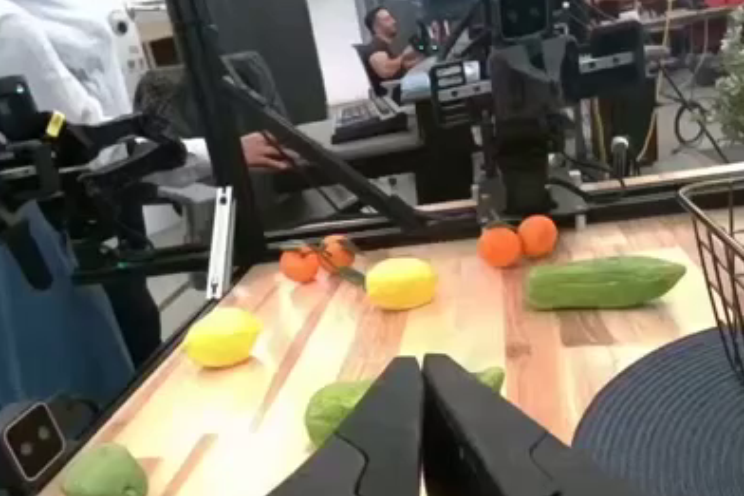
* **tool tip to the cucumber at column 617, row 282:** 40.6 cm
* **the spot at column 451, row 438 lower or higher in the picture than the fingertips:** lower
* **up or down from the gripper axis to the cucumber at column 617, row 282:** down
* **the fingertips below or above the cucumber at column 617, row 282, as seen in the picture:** below
